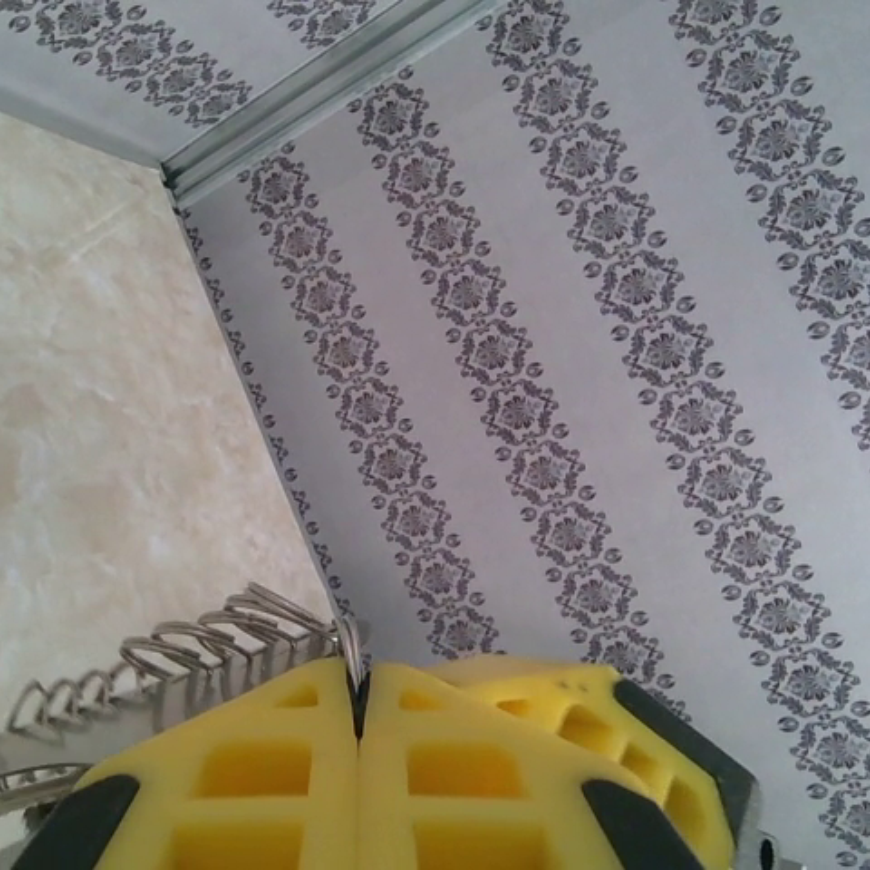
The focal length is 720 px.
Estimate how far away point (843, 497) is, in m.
0.562
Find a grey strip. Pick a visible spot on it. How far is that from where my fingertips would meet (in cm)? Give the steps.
Where the fingertips would meet: at (360, 701), depth ≈ 9.4 cm
Grey strip: at (412, 28), depth ≈ 62.8 cm
Forward = object depth - fingertip depth = 62.8 - 9.4 = 53.4 cm
Right of the fingertips ≈ 5.1 cm
Down from the fingertips ≈ -40.0 cm
Distance = sqrt(forward^2 + right^2 + down^2) = sqrt(53.4^2 + 5.1^2 + (-40.0)^2) = 66.9 cm
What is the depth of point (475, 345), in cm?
65.9
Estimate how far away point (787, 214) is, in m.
0.556
